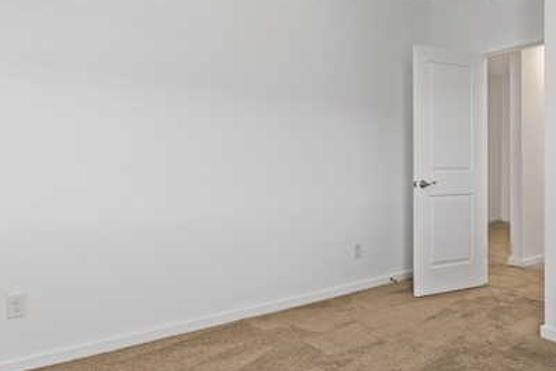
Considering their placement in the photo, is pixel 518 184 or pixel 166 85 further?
pixel 518 184

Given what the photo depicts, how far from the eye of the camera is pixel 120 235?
102 inches

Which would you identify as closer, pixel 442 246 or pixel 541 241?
pixel 442 246

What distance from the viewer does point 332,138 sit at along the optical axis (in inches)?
138

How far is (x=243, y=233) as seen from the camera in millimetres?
3066

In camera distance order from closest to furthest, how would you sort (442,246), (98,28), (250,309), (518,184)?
1. (98,28)
2. (250,309)
3. (442,246)
4. (518,184)

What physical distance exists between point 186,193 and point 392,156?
1.98 metres

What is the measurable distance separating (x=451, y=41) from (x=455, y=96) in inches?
28.0

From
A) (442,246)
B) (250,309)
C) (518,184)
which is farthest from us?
(518,184)

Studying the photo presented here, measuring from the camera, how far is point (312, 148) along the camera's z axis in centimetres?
338

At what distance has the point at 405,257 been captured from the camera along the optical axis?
403 centimetres

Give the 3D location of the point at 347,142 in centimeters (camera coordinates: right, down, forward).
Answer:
(58, -36, 360)

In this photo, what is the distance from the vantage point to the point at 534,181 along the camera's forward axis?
464 cm

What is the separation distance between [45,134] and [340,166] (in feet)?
7.00

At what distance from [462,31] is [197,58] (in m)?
2.56

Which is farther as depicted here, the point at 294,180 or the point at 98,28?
the point at 294,180

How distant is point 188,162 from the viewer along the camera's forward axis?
2.82 m

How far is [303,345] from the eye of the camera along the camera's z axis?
2623 mm

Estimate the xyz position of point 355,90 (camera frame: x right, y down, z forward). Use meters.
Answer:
(0.66, -0.80, 3.64)

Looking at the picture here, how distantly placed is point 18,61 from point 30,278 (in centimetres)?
114

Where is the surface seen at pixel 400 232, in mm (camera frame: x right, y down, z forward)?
(1132, 429, 3997)

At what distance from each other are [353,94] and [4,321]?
2828 millimetres

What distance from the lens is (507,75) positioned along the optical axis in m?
7.73
